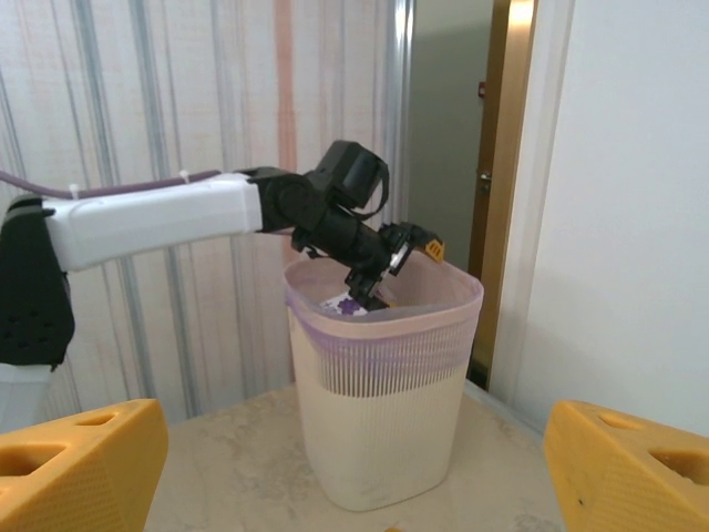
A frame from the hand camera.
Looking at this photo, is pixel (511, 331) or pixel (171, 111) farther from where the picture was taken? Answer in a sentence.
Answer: In terms of distance to the camera, between pixel (511, 331) and pixel (171, 111) the larger belongs to pixel (511, 331).
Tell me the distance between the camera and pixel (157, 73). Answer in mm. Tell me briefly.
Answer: In camera coordinates, pixel (157, 73) has a depth of 660 millimetres.
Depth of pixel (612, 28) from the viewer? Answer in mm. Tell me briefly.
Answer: The camera sees pixel (612, 28) at a depth of 615 millimetres.
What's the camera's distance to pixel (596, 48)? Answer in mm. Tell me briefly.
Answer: In camera coordinates, pixel (596, 48) has a depth of 637 millimetres.
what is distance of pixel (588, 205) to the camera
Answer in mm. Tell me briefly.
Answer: The photo places pixel (588, 205) at a depth of 690 millimetres.
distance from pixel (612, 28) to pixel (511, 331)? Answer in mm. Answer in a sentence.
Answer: The actual distance between pixel (612, 28) and pixel (511, 331) is close to 536 millimetres.
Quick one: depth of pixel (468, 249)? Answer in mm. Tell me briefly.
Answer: Measured from the camera, pixel (468, 249) is 2589 millimetres away.
